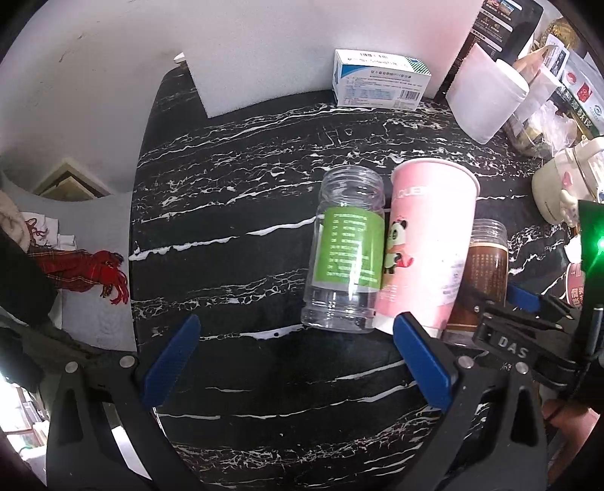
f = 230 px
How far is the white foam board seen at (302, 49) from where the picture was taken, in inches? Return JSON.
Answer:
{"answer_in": 8.1}
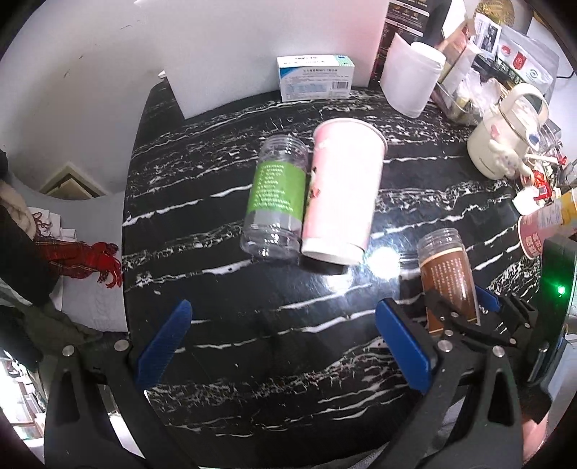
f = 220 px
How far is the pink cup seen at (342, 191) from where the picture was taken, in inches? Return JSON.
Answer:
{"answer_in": 7.6}
